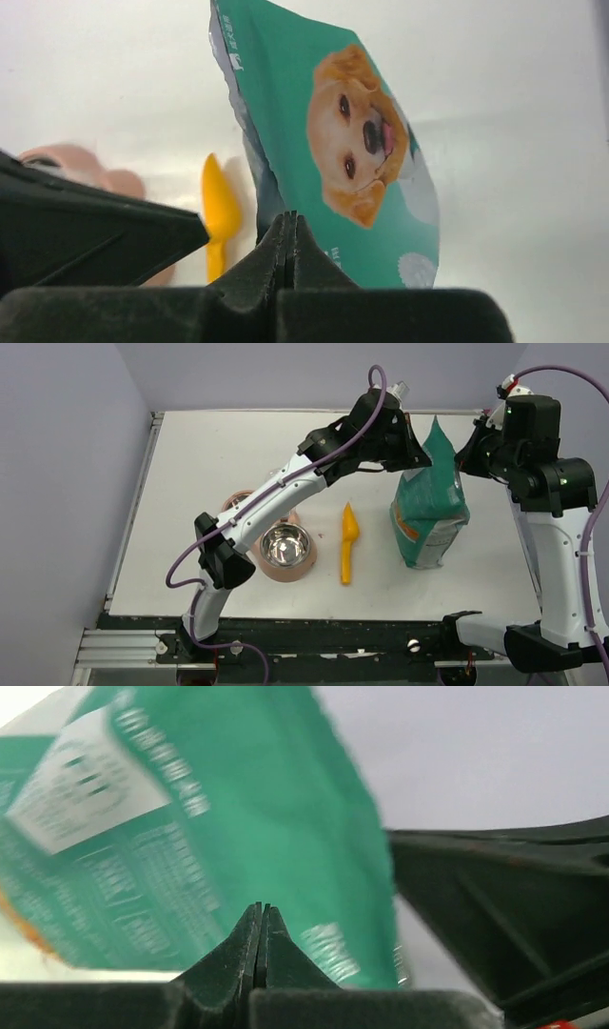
1. Figure out whether the teal-green bag seen at column 206, row 797 lies left or right of the hand.
Left
2. how far forward must the claw go to be level with the teal-green bag seen at column 206, row 797
Roughly is fine.
56 millimetres
